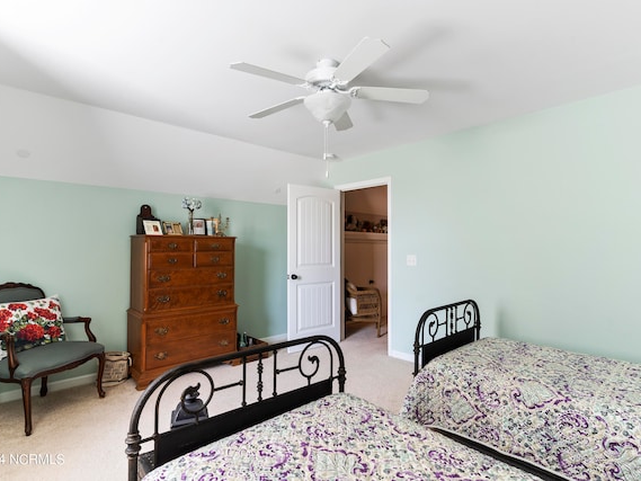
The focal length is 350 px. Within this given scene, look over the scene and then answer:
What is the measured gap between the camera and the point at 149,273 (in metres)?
3.35

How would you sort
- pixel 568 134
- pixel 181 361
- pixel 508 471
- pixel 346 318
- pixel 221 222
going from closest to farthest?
1. pixel 508 471
2. pixel 568 134
3. pixel 181 361
4. pixel 221 222
5. pixel 346 318

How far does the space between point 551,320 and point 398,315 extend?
5.11 feet

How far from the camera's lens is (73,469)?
207cm

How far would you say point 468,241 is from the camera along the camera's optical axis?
345 cm

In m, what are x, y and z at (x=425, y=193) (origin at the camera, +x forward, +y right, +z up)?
(3.81, 1.15, 0.52)

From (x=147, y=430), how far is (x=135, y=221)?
2.12 m

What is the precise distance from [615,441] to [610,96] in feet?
8.00

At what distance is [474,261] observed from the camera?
3.39 metres

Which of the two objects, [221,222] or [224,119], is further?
[221,222]

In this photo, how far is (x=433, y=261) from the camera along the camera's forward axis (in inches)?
146

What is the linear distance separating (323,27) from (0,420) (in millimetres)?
3505

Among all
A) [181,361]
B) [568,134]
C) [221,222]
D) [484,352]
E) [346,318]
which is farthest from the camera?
[346,318]

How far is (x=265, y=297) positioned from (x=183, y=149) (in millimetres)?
2188

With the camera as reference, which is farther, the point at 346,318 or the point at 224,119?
the point at 346,318

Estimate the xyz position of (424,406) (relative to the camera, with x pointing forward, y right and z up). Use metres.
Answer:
(2.08, 0.62, -0.99)

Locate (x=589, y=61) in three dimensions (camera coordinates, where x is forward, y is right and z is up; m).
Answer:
(2.19, 1.71, 1.14)

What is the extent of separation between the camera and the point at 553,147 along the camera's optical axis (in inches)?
114

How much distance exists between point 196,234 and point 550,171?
3468mm

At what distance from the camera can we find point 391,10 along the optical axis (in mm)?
1719

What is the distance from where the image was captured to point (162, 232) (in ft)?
12.4

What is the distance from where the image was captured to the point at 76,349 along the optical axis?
111 inches

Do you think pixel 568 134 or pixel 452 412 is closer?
pixel 452 412
